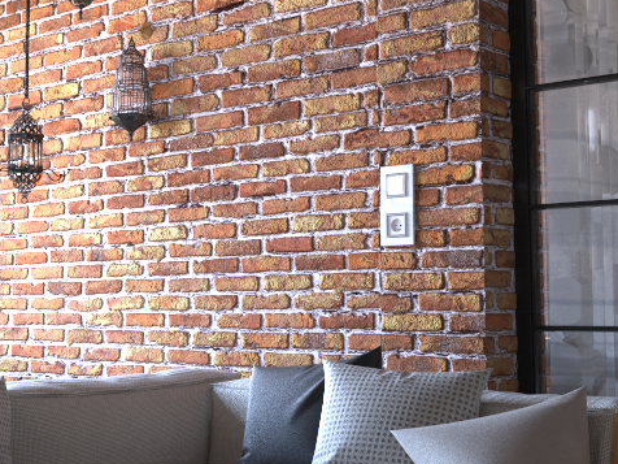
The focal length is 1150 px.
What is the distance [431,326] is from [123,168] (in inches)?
60.7

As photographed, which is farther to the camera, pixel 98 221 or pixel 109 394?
pixel 98 221

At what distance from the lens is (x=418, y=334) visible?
3654mm

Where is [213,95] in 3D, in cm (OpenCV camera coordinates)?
(-36, -51, 425)

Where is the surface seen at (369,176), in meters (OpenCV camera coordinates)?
(0.20, -0.18, 3.79)

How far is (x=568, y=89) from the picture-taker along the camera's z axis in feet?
11.8

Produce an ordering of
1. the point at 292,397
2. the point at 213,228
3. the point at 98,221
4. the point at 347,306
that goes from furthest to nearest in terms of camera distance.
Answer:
the point at 98,221
the point at 213,228
the point at 347,306
the point at 292,397

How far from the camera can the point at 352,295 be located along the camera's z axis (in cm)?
382

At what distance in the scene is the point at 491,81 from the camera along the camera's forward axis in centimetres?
362

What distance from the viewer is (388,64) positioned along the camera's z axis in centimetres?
377

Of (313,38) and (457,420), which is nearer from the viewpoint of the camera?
(457,420)

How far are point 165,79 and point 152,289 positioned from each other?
81cm

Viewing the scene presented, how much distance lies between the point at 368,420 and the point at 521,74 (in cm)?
128

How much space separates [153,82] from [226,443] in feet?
5.04

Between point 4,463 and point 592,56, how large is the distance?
6.84 ft

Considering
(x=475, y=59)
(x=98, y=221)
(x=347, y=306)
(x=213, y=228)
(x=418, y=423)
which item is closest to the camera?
(x=418, y=423)

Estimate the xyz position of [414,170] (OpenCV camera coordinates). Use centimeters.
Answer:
(33, -19, 369)

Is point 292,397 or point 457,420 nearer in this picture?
point 457,420

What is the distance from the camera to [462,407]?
3.05m

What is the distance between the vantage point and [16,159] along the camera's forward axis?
4443 millimetres

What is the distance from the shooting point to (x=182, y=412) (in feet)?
11.8

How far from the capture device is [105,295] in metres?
4.57

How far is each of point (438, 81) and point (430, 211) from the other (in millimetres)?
409
